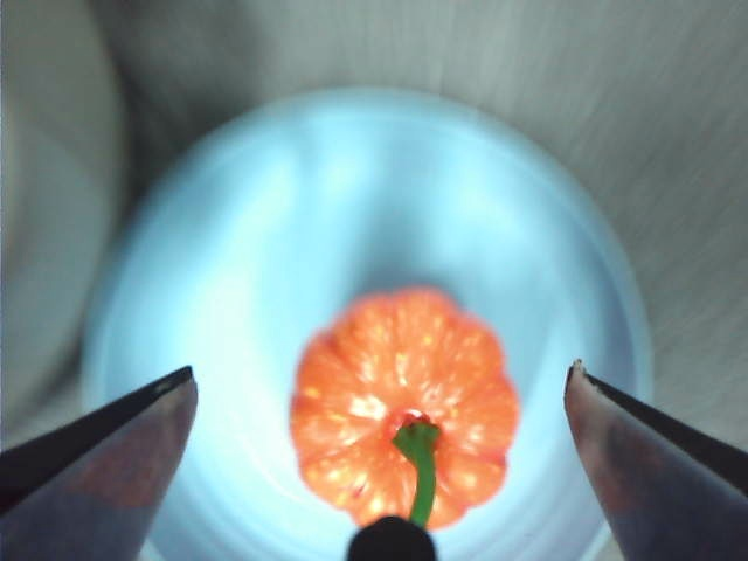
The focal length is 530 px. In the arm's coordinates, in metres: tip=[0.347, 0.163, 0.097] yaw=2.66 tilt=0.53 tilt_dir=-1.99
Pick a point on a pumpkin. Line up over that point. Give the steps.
Pumpkin: at (403, 403)
Where the gripper would land: (385, 377)
Offset right in the picture ≈ 0.006 m
Offset up in the picture ≈ -0.007 m
Picture right, in the arm's axes = (cos(yaw), sin(yaw)) = (cos(2.66), sin(2.66)) = (-0.886, 0.463)
Picture up, in the arm's axes = (-sin(yaw), cos(yaw)) = (-0.463, -0.886)
Move = offset right · picture right + offset up · picture up = 0.006 · (-0.886, 0.463) + (-0.007) · (-0.463, -0.886) = (-0.002, 0.009) m
Target = tip + move = (0.347, 0.163) + (-0.002, 0.009) = (0.345, 0.172) m
Length of the move = √((-0.002)² + 0.009²) = 0.009 m
Lined up before moving (within 0.02 m)? 0.009 < 0.02, so yes
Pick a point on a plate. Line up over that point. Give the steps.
Plate: at (235, 234)
Where the gripper would land: (385, 377)
Offset right in the picture ≈ -0.062 m
Offset up in the picture ≈ 0.057 m
Picture right, in the arm's axes = (cos(yaw), sin(yaw)) = (cos(2.66), sin(2.66)) = (-0.886, 0.463)
Picture up, in the arm's axes = (-sin(yaw), cos(yaw)) = (-0.463, -0.886)
Move = offset right · picture right + offset up · picture up = -0.062 · (-0.886, 0.463) + 0.057 · (-0.463, -0.886) = (0.029, -0.079) m
Target = tip + move = (0.347, 0.163) + (0.029, -0.079) = (0.376, 0.084) m
Length of the move = √(0.029² + (-0.079)²) = 0.084 m
Lined up before moving (within 0.02 m)? 0.084 ≥ 0.02, so no
